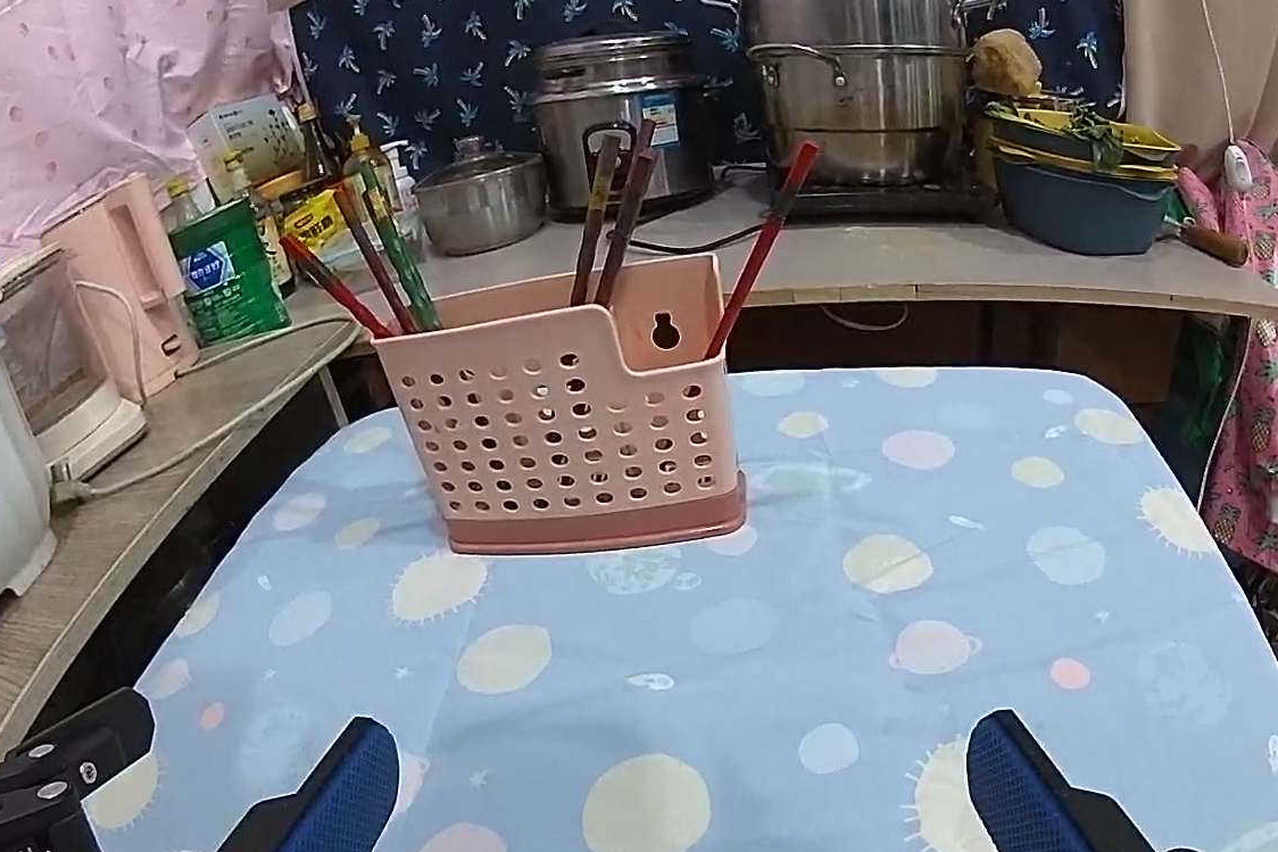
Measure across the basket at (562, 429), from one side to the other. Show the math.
Physical size ≈ 15.8 cm
Edges: (543, 278), (577, 550)
Apparent size = √((577 − 543)² + (550 − 278)²) = 274 px
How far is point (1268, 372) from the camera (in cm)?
63.7
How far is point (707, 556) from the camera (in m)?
0.39
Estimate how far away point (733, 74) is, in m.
0.98
